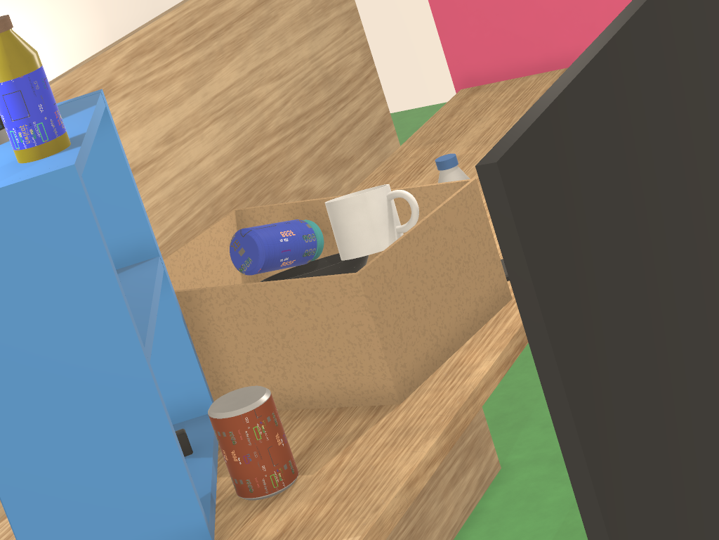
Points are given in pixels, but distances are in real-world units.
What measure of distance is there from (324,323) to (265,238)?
0.810 ft

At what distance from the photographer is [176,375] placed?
243.4cm

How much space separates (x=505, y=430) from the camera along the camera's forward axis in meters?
4.28

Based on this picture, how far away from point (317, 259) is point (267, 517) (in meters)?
0.63

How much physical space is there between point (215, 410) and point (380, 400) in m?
0.25

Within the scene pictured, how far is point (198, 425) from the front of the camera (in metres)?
2.42

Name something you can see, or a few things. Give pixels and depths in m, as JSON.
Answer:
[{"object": "jar", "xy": [276, 246], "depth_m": 2.556}, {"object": "can", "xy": [253, 443], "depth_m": 2.164}]

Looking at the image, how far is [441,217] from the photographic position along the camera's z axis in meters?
2.44

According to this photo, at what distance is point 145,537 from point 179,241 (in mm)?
1084

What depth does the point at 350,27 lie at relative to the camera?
377.2cm

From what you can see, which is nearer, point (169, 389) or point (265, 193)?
point (169, 389)

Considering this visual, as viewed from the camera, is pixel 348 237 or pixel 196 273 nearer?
pixel 348 237

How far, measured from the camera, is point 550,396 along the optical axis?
1.72 metres

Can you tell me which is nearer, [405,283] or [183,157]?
[405,283]

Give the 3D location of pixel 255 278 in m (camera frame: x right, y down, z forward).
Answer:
(-0.147, 0.012, 2.758)

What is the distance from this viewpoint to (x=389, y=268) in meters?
2.33

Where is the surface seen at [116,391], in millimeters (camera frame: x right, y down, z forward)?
(-254, 127, 2050)

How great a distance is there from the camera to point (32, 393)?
204.6cm
